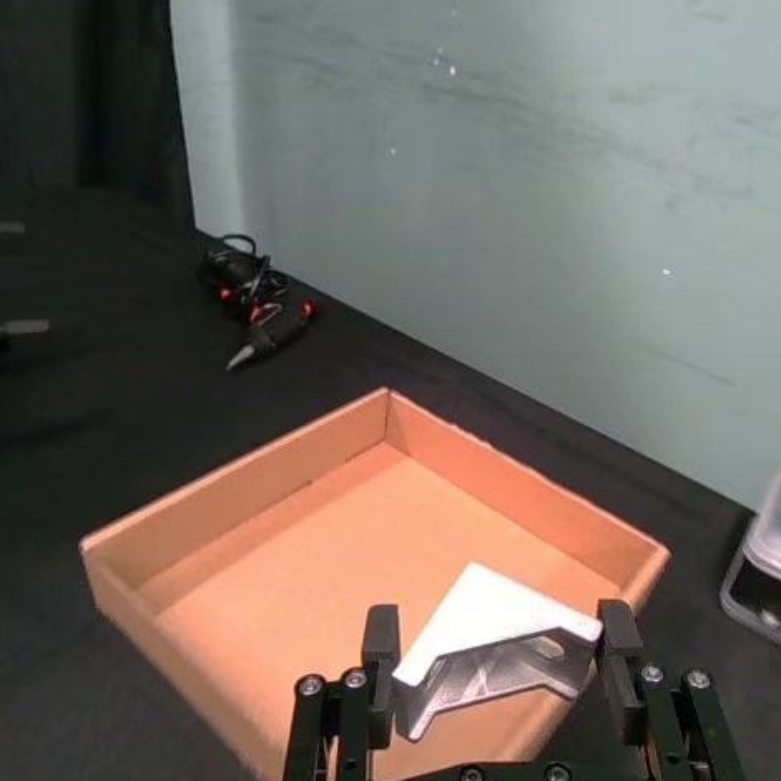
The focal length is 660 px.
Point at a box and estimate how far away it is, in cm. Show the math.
Position in the image: (241, 580)
Endpoints: (163, 671), (546, 478)
Size in the image = √((546 - 163)² + (671 - 478)²) = 429 px
Real size ≈ 21.5 cm
Depth = focal length × real size / size in the image = 660 × 21.5 / 429 = 33.1 cm
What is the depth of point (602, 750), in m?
0.285
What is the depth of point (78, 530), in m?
0.345
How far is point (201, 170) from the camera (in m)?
1.043
